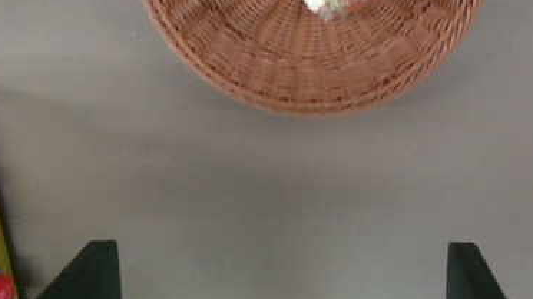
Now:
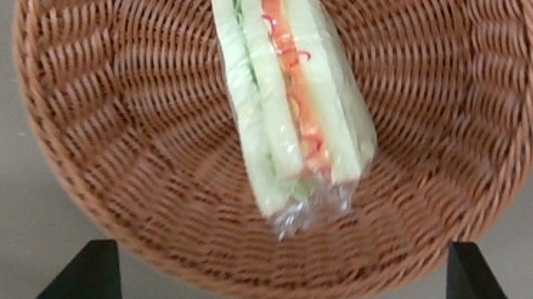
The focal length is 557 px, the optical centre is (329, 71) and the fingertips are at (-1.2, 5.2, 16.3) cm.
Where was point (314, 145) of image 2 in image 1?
out of view
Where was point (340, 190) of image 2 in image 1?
out of view
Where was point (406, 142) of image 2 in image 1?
out of view
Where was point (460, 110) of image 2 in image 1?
out of view
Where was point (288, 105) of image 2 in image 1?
out of view
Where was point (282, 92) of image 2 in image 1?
out of view
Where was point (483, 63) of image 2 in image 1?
out of view
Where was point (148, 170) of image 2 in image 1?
[227, 39]
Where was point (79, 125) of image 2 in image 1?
[178, 8]
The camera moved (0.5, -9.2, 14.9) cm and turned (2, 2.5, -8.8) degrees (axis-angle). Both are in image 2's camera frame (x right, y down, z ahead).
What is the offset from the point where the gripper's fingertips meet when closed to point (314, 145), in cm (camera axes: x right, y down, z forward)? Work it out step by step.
Same point in image 1: out of view, so can't triangulate
Depth by eye ≈ 23.8 cm
Right of the camera = (x − centre x) × depth / focal length = (314 − 329) × 23.8 / 557 = -0.6 cm
Down from the camera = (y − centre y) × depth / focal length = (145 − 71) × 23.8 / 557 = 3.2 cm
From the fingertips = (right, down, depth) − fingertips = (-0.6, 3.2, 23.8) − (-1.2, 5.2, 16.3) = (0.6, -2.0, 7.5) cm
Would the fingertips close on that exact spot? no
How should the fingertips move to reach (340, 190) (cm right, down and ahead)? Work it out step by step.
Same point in image 1: out of view, so can't triangulate
Depth by eye ≈ 23.8 cm
Right of the camera = (x − centre x) × depth / focal length = (340 − 329) × 23.8 / 557 = 0.5 cm
Down from the camera = (y − centre y) × depth / focal length = (190 − 71) × 23.8 / 557 = 5.1 cm
From the fingertips = (right, down, depth) − fingertips = (0.5, 5.1, 23.8) − (-1.2, 5.2, 16.3) = (1.7, -0.1, 7.5) cm
Would the fingertips close on that exact spot? no
